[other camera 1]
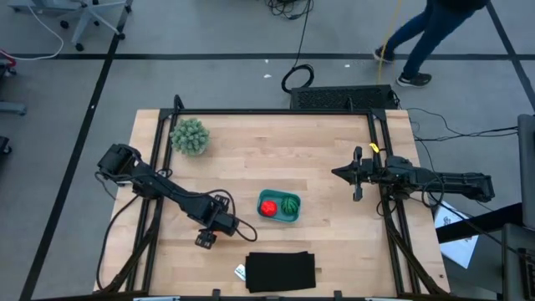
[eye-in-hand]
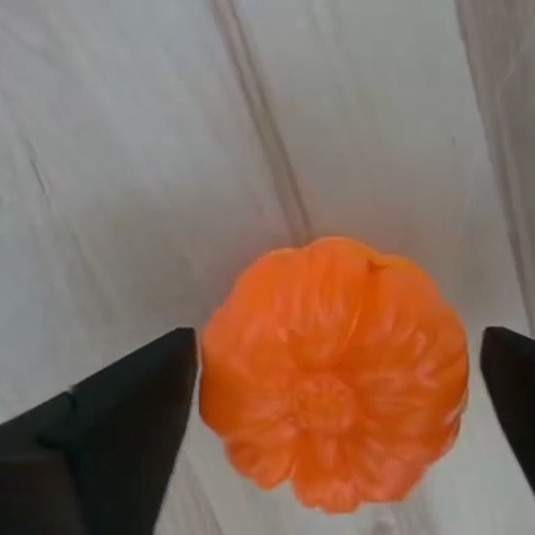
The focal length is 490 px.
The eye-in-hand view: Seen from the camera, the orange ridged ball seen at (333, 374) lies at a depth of 80 millimetres.
